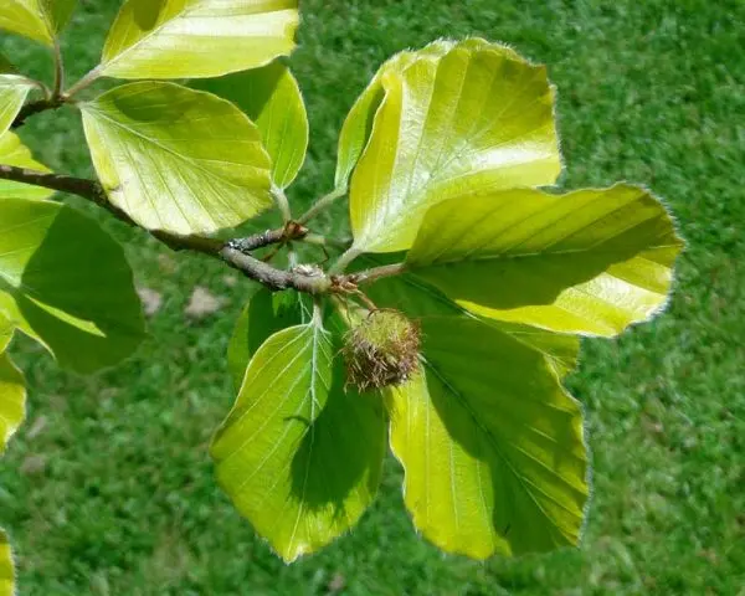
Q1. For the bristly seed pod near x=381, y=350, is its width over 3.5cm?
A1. No

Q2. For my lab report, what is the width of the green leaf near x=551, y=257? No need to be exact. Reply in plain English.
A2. That'd be about 3cm.

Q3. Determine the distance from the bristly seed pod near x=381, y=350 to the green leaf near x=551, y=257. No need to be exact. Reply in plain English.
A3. The distance is about 5cm.

